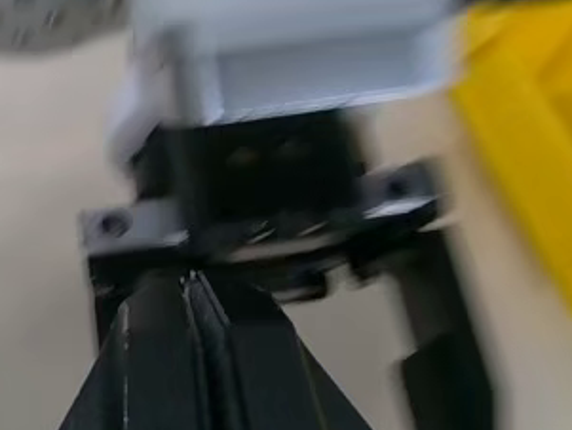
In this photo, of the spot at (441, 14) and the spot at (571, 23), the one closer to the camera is the spot at (441, 14).
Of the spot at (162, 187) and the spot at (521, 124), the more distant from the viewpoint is the spot at (521, 124).
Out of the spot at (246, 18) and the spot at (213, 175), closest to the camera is the spot at (246, 18).
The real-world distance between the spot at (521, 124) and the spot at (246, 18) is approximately 20 cm.
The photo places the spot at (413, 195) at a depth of 17 cm.
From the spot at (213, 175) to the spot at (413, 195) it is 4 cm.
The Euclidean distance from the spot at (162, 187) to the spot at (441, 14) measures 7 cm.
